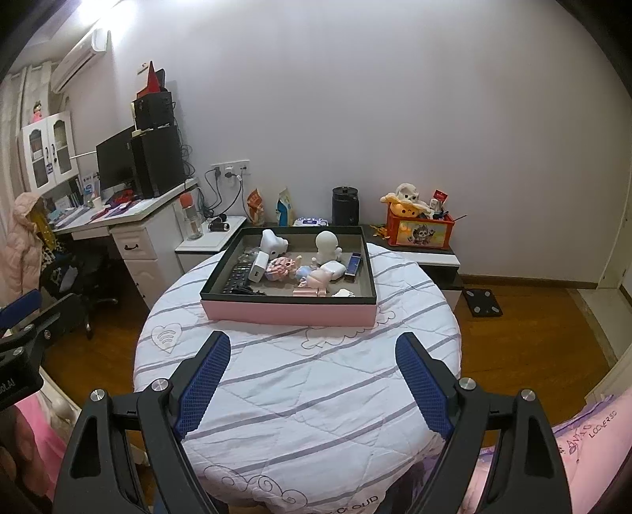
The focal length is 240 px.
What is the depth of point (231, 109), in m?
1.067
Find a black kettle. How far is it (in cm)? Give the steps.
Position in the image: (345, 206)
Opposite edges: (331, 206), (359, 206)
Apparent span = 359 - 331 = 28 px
Real span ~ 14.1 cm
Distance from the camera = focal length * real span / apparent span = 240 * 14.1 / 28 = 120.9 cm
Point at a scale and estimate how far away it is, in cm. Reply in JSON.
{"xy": [482, 303], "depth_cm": 129.3}
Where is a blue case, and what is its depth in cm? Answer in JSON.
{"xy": [352, 264], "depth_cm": 47.7}
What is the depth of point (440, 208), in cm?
114.5
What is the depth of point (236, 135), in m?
1.159
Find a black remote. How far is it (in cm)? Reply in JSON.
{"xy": [236, 277], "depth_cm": 46.3}
